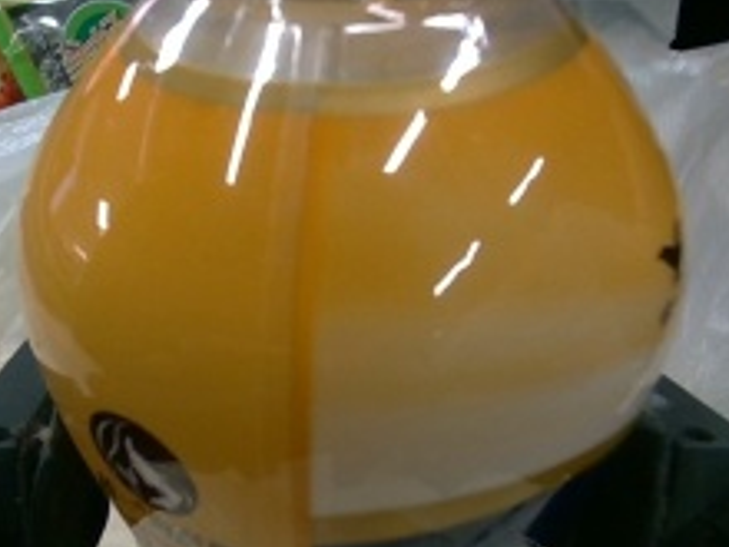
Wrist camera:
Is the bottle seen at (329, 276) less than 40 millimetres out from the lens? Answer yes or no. no
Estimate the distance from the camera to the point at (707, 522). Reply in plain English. Its depth is about 77 millimetres.
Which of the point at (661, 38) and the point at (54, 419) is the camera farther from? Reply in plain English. The point at (661, 38) lies farther out.
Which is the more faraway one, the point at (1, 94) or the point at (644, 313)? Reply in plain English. The point at (1, 94) is further.
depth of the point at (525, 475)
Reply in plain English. 64 millimetres.
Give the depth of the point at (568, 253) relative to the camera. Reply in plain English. Close to 59 millimetres.
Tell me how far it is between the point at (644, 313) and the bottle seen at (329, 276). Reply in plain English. Best guess: 29 millimetres.
